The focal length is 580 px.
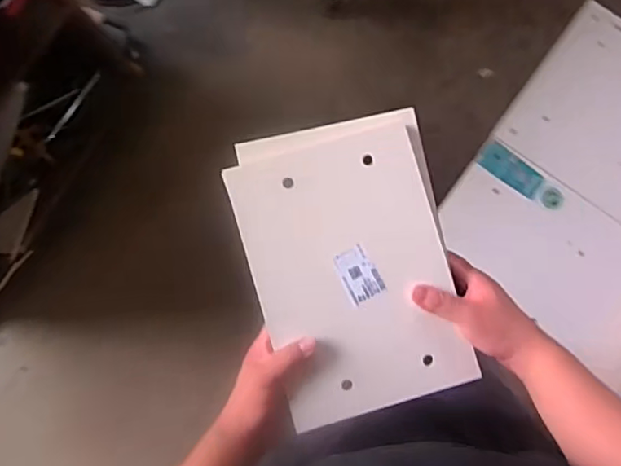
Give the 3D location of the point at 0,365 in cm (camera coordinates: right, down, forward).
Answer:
(-87.6, 37.4, 163.8)

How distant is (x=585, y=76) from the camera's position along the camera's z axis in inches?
45.97

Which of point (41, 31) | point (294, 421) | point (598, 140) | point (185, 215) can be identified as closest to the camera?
point (294, 421)

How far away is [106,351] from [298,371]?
1.355 metres

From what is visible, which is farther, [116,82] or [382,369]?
[116,82]

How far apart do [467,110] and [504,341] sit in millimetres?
1272

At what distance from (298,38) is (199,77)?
320mm

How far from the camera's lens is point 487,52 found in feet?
5.516

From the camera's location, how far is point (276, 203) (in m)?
0.615

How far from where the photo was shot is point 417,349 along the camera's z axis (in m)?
0.610

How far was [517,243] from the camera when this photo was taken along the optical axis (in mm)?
1168

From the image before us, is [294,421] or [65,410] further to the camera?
[65,410]

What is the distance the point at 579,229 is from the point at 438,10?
2.839 feet

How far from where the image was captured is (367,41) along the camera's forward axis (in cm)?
173.1

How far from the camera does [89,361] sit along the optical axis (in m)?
1.770

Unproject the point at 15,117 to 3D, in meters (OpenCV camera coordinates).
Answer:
(-0.766, -0.300, 1.507)

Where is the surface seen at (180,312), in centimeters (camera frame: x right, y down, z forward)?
(-42.4, 25.9, 188.9)

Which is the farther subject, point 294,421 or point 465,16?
point 465,16

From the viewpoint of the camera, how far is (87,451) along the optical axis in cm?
175.9

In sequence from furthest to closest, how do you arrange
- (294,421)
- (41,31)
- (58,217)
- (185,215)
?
(185,215), (58,217), (41,31), (294,421)

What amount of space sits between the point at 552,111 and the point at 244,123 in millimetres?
928

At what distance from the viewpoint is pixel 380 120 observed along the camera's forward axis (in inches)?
24.27

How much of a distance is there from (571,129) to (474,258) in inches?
12.83
